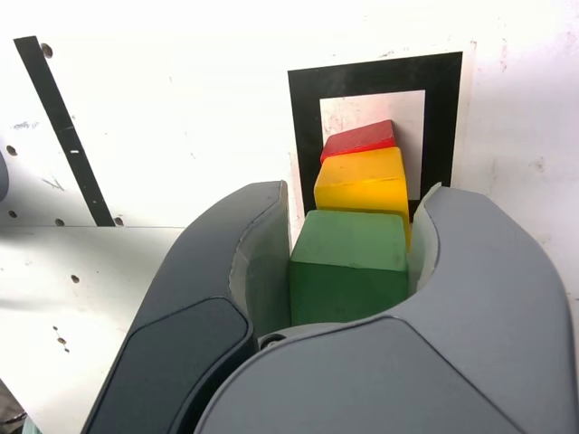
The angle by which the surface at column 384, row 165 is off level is 89 degrees.
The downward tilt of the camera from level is 58 degrees.
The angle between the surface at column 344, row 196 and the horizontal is 8 degrees.
